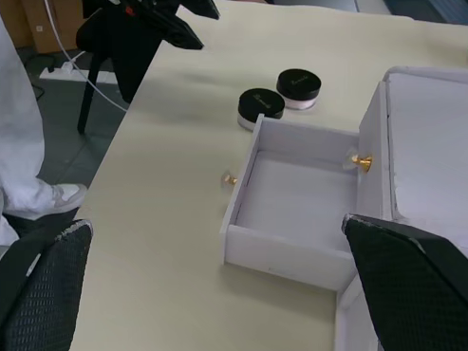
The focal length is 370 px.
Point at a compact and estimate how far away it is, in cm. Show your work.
Pixel: (257, 101)
Endpoints: (238, 109), (283, 109)
Apparent size = 283 − 238 = 45 px
Real size ≈ 4.9 cm
Distance = focal length × real size ÷ apparent size = 370 × 4.9 ÷ 45 = 40.3 cm
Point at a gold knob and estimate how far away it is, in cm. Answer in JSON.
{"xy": [364, 162], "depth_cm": 26.4}
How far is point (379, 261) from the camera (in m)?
0.087
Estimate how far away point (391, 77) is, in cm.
27.8
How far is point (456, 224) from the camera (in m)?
0.195
